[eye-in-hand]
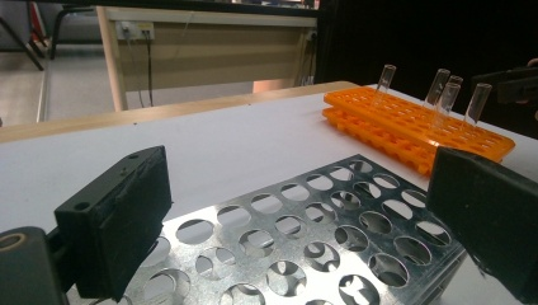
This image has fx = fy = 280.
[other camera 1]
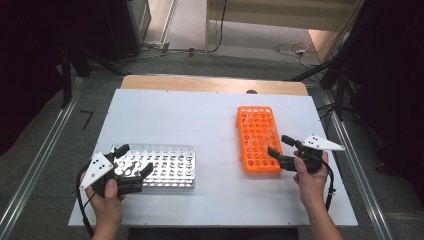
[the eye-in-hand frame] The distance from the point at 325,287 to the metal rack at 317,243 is 2.6 centimeters.
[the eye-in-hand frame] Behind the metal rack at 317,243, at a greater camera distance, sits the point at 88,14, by 329.4 centimeters.
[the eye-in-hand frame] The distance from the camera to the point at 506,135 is 50.7 centimeters.
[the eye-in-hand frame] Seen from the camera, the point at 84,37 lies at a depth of 345.9 centimeters.
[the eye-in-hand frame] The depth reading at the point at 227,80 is 177.4 centimeters.
